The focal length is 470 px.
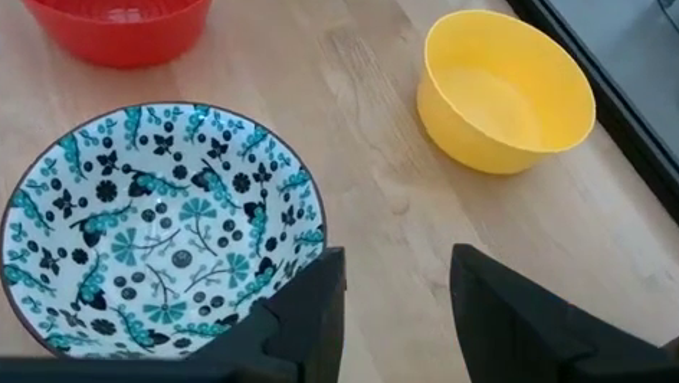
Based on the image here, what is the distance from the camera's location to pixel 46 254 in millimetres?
184

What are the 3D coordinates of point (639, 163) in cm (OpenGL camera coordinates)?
(22.3, 2.1, -34.1)

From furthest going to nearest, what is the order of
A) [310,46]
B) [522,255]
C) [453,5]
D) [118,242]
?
[453,5] → [310,46] → [522,255] → [118,242]

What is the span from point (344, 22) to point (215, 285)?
0.224 m

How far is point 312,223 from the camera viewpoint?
0.203 metres

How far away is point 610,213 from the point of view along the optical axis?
0.316 meters

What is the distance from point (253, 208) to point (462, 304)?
15.4 centimetres

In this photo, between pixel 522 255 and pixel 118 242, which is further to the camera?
pixel 522 255

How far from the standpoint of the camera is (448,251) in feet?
0.889

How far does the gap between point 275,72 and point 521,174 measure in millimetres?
179

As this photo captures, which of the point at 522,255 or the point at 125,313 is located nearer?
the point at 125,313

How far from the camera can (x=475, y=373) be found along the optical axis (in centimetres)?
9.0

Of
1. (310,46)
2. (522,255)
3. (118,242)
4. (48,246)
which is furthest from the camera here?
(310,46)

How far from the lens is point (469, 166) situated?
0.301m

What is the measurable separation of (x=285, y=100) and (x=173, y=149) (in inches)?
3.78

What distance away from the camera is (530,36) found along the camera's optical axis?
0.324 m

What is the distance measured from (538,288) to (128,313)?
0.178 metres

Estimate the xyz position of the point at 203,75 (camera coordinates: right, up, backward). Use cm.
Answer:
(-8.5, 7.3, -29.3)

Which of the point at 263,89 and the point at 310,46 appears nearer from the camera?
the point at 263,89

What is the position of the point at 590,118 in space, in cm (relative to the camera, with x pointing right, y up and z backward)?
(15.8, 4.6, -28.9)

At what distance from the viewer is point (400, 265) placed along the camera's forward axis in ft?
0.851

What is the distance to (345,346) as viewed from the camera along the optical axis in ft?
0.755

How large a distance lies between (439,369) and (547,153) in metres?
0.135
